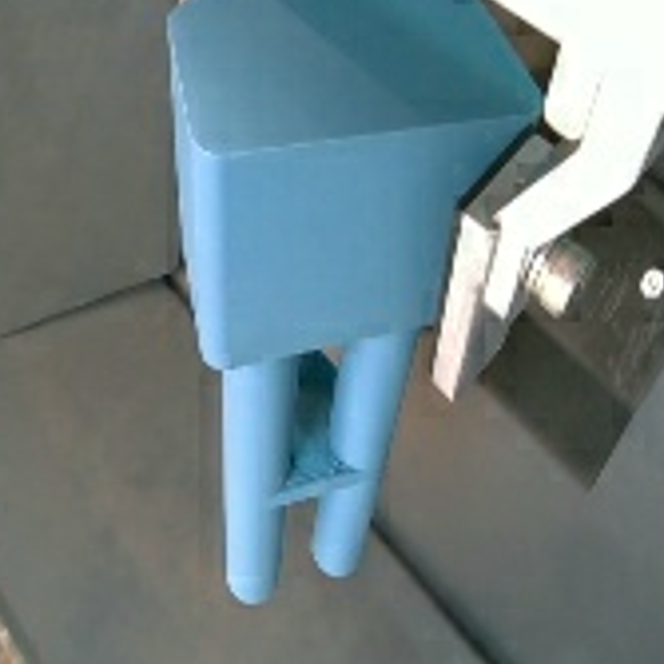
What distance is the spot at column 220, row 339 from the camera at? From the lens, the spot at column 220, row 339 is about 13.3 cm away.
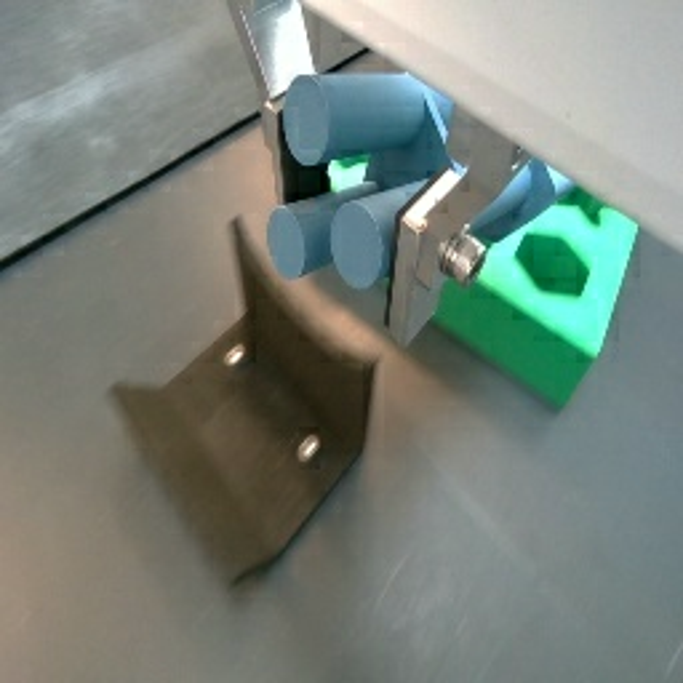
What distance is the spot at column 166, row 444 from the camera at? From the lens, the spot at column 166, row 444 is about 24.2 cm away.
